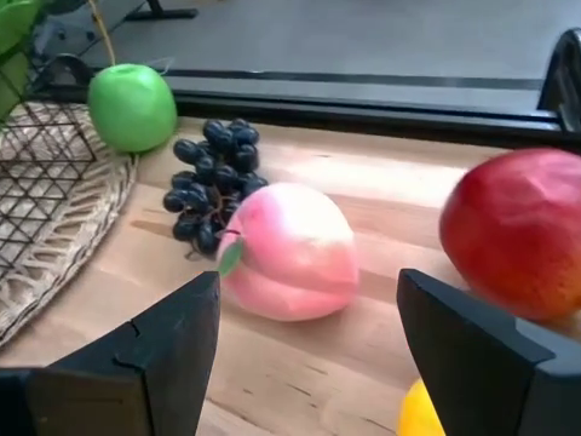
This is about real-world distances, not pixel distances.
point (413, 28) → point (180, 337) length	2323 mm.
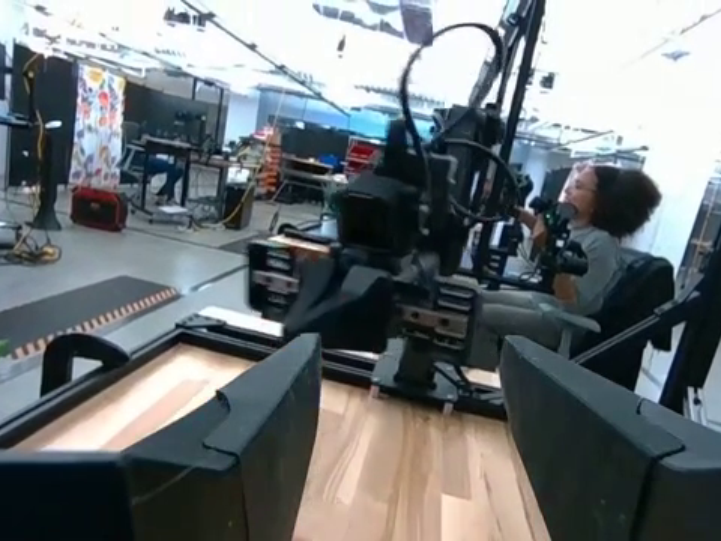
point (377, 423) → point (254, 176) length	5164 mm.
